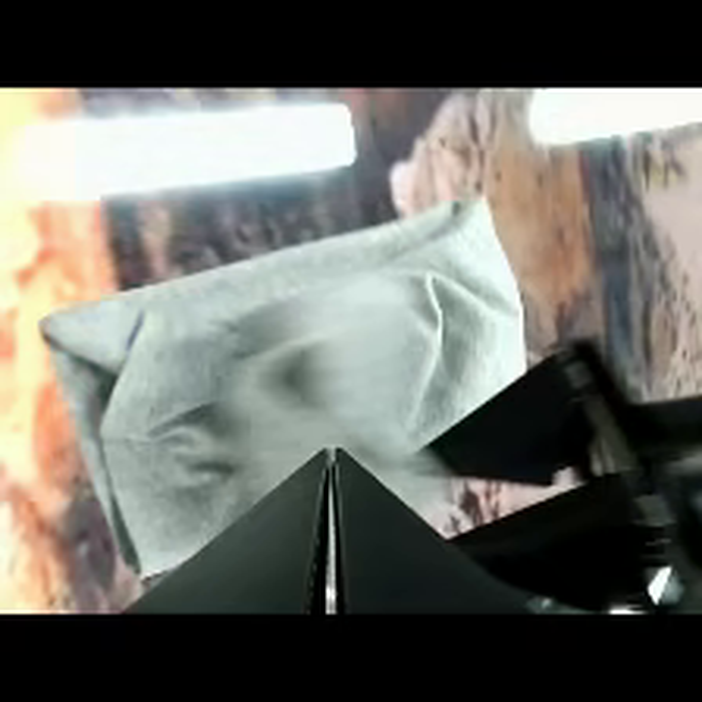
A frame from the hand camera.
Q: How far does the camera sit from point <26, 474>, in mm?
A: 379
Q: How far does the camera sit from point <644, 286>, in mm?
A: 609
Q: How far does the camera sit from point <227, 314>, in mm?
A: 426
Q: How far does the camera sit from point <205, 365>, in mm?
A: 420
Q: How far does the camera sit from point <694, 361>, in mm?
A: 641
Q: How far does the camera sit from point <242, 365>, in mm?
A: 432
